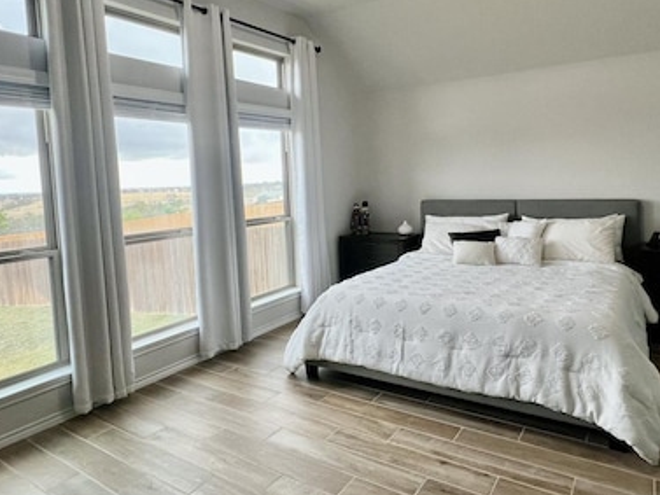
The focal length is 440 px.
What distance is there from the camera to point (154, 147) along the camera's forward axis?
3335 mm

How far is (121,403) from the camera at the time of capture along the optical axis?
121 inches

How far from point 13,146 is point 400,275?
2530 mm

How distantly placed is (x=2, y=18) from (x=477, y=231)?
11.7 ft

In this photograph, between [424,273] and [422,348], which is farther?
[424,273]

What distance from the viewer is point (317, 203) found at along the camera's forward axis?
4.45 metres

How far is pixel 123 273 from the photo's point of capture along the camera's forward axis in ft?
9.89

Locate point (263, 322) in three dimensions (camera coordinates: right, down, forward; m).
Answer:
(-0.57, 0.66, 4.22)

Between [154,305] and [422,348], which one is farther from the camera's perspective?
[154,305]

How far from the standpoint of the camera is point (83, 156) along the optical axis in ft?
9.27

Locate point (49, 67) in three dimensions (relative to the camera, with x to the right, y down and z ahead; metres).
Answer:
(-1.55, -1.03, 2.62)

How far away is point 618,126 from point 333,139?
282 cm

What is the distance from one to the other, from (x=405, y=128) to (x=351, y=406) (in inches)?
127

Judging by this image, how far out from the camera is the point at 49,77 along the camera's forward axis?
2.65 metres

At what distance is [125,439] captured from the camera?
265 centimetres

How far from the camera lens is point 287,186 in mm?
4518

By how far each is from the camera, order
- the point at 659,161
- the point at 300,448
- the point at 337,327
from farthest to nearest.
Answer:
the point at 659,161 > the point at 337,327 > the point at 300,448

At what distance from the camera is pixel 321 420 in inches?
104

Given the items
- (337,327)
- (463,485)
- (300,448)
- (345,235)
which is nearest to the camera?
(463,485)

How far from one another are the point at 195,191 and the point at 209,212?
20 centimetres

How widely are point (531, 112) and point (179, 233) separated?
3.42 meters

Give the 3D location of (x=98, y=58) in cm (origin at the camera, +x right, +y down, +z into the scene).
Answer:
(-138, -117, 280)

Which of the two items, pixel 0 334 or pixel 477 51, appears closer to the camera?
pixel 0 334
